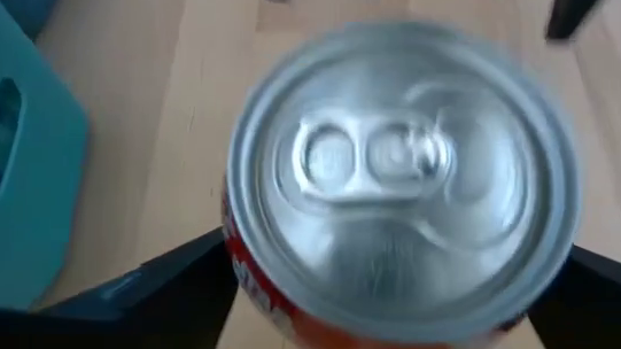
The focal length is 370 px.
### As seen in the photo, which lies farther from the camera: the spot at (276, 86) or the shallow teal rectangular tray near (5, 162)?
shallow teal rectangular tray near (5, 162)

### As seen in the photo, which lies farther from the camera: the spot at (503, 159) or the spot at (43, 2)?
spot at (43, 2)

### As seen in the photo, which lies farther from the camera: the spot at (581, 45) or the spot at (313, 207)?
spot at (581, 45)

